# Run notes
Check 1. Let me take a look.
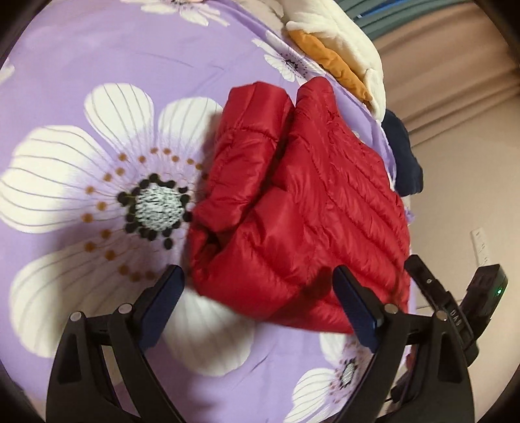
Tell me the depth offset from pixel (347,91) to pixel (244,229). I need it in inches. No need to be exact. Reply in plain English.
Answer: Just about -14 inches.
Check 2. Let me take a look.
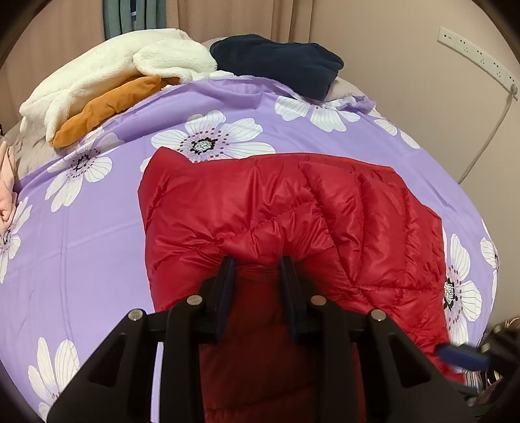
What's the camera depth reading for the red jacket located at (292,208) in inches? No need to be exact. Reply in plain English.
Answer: Approximately 6 inches.
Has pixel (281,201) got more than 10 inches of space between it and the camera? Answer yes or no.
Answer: no
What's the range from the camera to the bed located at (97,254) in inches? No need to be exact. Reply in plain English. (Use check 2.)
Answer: That's 8 inches.
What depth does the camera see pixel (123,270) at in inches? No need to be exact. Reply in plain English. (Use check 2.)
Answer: I'd estimate 8 inches.
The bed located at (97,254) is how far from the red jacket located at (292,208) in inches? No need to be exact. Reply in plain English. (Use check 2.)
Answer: About 10 inches apart.
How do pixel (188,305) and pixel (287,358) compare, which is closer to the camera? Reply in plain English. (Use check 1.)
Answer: Pixel (188,305) sits closer.
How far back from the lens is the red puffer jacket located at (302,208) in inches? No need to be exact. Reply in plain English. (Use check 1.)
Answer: About 5 inches from the camera.
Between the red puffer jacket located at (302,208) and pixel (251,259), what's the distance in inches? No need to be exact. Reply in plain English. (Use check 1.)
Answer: Roughly 2 inches in a straight line.
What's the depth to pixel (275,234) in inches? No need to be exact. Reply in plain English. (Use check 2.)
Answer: The depth is 5 inches.
